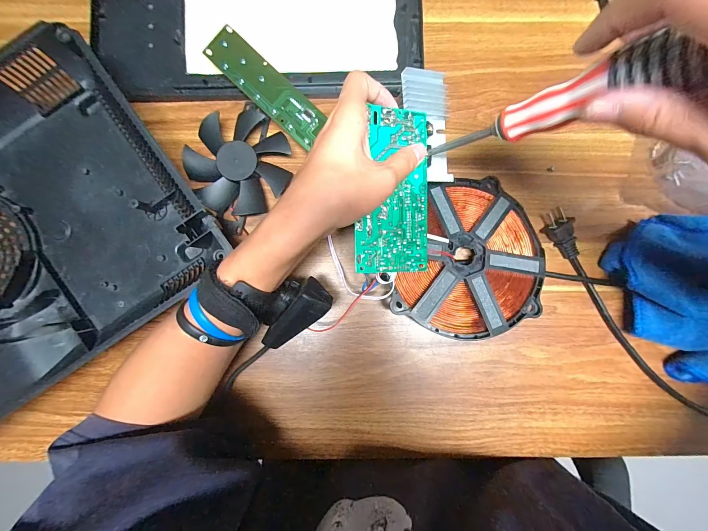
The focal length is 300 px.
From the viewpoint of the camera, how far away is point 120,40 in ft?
1.057

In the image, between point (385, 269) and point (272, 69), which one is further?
point (272, 69)

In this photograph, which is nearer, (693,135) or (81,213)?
(693,135)

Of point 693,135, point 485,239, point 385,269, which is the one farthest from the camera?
point 485,239

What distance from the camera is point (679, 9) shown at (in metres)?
0.112

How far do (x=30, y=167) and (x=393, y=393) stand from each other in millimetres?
439

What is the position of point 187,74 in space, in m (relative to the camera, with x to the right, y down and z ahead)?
(-0.179, -0.206, 0.321)

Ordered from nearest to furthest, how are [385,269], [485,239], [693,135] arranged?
[693,135]
[385,269]
[485,239]

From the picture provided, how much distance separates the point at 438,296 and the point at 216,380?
21.1 cm

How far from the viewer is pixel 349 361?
12.39 inches

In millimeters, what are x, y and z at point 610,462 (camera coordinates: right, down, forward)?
(350, 269, 407)

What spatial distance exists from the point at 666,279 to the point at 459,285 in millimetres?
182

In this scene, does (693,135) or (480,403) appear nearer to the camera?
(693,135)

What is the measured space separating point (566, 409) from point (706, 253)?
0.620 ft

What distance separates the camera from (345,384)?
312 mm

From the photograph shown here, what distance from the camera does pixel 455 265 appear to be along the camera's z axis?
30.0 centimetres

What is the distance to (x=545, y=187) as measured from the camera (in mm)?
324

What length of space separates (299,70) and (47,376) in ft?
1.292

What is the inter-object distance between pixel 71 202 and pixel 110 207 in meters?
0.039

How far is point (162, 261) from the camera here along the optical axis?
30.1 centimetres

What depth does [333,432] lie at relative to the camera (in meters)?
0.310

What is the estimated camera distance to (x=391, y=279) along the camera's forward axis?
0.929 ft

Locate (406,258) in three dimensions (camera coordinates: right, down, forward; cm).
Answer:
(4.8, -0.6, 27.4)
